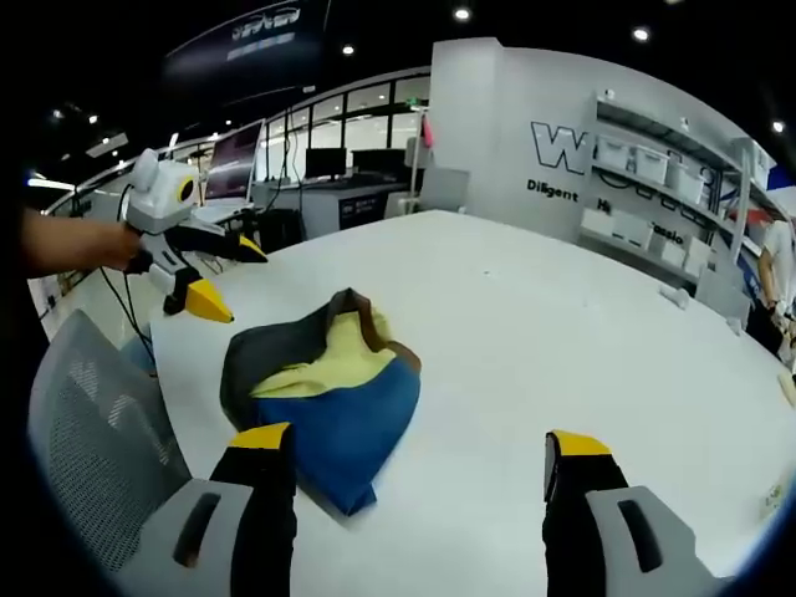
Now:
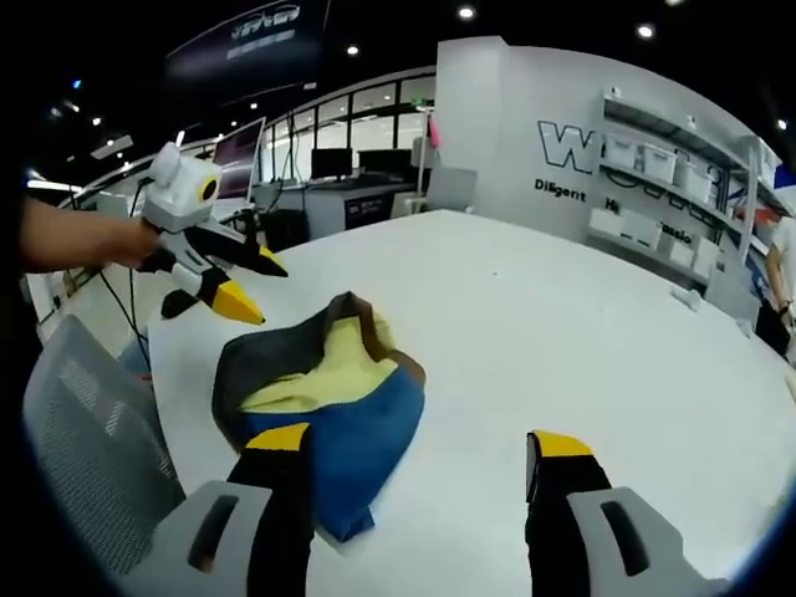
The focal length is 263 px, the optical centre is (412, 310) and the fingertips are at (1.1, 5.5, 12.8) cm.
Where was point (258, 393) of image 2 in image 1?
[267, 380]
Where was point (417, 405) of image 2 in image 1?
[414, 391]
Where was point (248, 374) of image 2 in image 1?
[256, 363]
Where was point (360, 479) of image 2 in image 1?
[361, 459]
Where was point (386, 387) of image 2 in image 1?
[385, 374]
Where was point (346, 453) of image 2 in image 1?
[348, 435]
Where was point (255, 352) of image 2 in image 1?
[262, 343]
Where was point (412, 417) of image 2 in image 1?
[409, 402]
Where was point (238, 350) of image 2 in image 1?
[245, 341]
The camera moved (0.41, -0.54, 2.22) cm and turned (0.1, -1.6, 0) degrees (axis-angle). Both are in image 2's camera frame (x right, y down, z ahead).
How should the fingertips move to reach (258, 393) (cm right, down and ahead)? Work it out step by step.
Match in image 1: (267, 380)
Lens distortion: too large to triangulate
Depth by eye: about 17.3 cm
Right of the camera: about -12.1 cm
Down from the camera: about 6.5 cm
Offset = (right, down, depth) - fingertips = (-12.1, 6.5, 17.3) - (1.1, 5.5, 12.8) = (-13.2, 1.0, 4.5) cm
Between the fingers? no
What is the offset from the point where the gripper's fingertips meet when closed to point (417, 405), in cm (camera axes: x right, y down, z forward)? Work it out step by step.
Match in image 1: (414, 391)
Lens distortion: too large to triangulate
Depth by eye: about 22.4 cm
Right of the camera: about 0.5 cm
Down from the camera: about 8.5 cm
Offset = (right, down, depth) - fingertips = (0.5, 8.5, 22.4) - (1.1, 5.5, 12.8) = (-0.6, 3.0, 9.6) cm
Between the fingers? no
